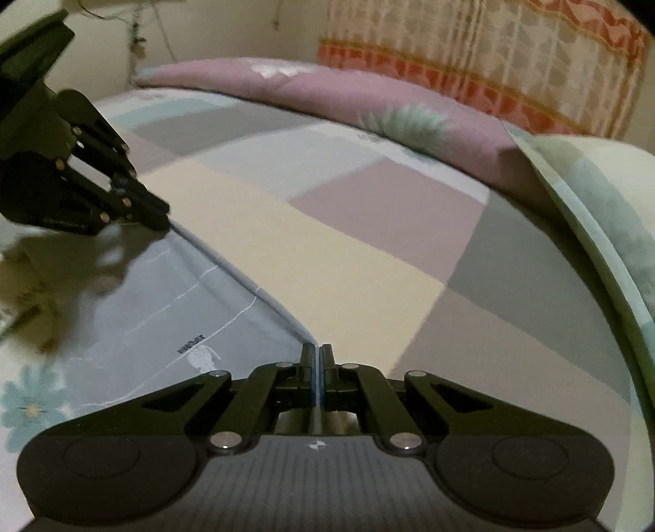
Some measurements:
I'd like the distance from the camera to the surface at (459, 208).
About 34.8 centimetres.
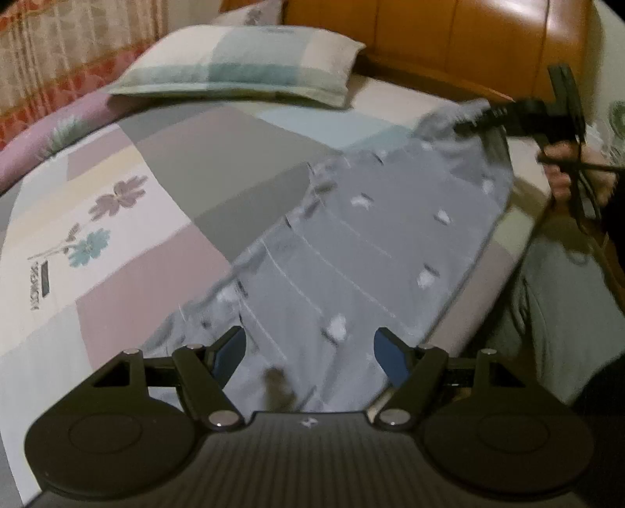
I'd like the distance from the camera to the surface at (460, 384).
About 8.6 centimetres.
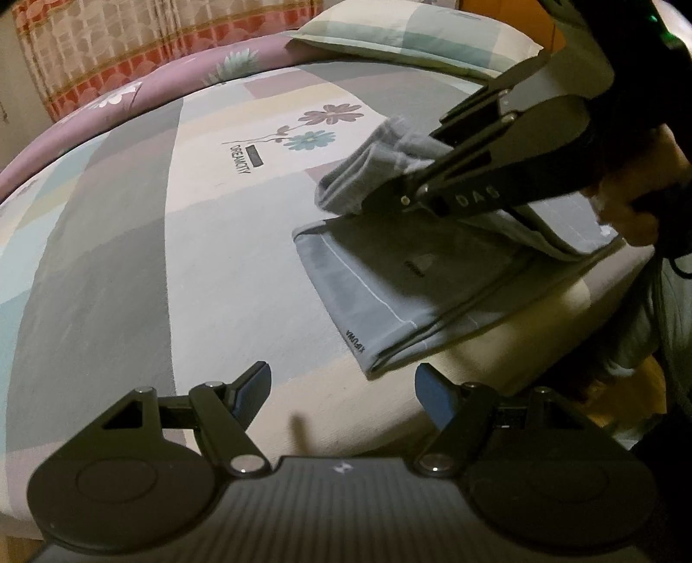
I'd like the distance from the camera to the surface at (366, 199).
About 18.8 centimetres.
